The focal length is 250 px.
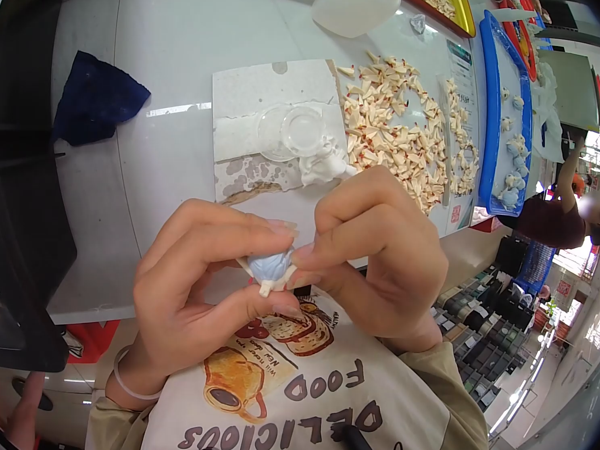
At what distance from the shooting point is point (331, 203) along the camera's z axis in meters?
0.109

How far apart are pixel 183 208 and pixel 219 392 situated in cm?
16.8

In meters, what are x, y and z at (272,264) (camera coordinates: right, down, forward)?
(-0.013, 0.018, 0.116)

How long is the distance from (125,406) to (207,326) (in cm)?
23.1

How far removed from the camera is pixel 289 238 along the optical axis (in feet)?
0.376

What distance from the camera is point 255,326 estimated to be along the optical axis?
0.798 ft

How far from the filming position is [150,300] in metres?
0.092

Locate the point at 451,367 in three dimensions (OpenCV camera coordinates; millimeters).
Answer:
(179, 161, 211)

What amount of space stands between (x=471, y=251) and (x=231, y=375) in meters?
2.652

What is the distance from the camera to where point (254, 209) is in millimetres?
167

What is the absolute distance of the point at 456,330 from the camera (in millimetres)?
1445

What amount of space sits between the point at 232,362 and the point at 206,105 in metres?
0.210

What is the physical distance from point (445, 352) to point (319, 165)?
25.7cm

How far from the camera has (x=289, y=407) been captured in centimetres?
17.6

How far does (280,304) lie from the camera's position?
0.395 feet

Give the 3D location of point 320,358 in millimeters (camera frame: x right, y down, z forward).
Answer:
(22, 127, 213)

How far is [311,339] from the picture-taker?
0.230 metres

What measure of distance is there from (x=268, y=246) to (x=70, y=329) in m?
0.678
